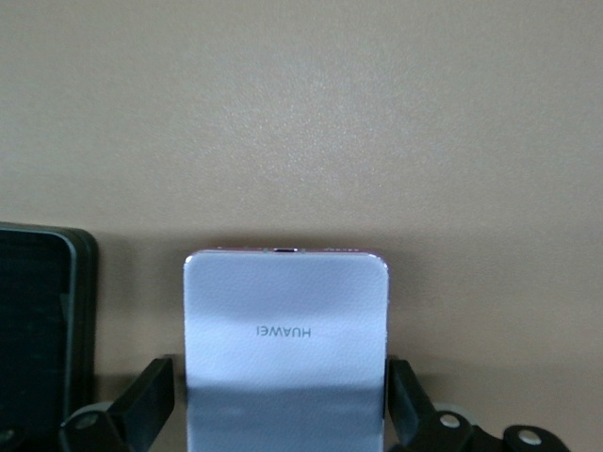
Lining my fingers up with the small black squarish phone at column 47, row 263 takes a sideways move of 3.2 inches to the left.
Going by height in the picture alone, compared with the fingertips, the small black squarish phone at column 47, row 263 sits higher.
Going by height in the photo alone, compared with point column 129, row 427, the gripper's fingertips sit higher.
